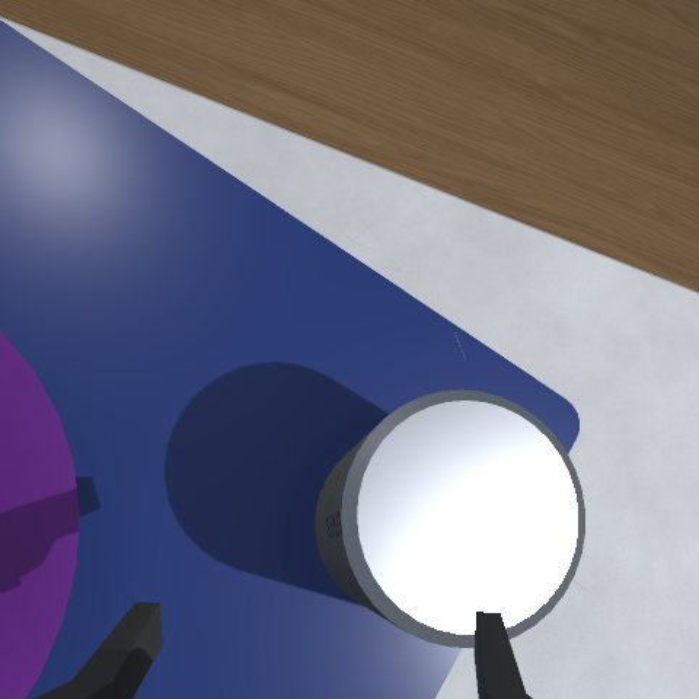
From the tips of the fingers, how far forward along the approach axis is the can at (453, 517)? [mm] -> 71 mm.
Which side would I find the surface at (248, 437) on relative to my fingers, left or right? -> Left.
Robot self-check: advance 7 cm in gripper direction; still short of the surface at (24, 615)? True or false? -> True.
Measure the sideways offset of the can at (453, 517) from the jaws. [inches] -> 1.1 in to the right.
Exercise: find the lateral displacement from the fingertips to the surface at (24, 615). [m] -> 0.125 m to the left.
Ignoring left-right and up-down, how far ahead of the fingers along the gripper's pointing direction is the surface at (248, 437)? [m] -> 0.172 m.
